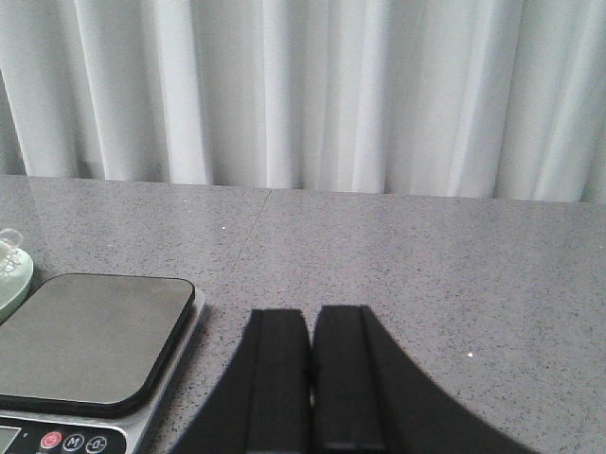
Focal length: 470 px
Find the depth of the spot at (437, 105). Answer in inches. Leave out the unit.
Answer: 26.1
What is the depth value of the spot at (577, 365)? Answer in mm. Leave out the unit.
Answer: 379
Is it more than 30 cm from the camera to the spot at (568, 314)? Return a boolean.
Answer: True
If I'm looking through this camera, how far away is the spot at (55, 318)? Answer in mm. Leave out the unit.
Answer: 375
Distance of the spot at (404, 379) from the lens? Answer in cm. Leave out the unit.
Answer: 7.9
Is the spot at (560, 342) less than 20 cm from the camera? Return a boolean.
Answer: False
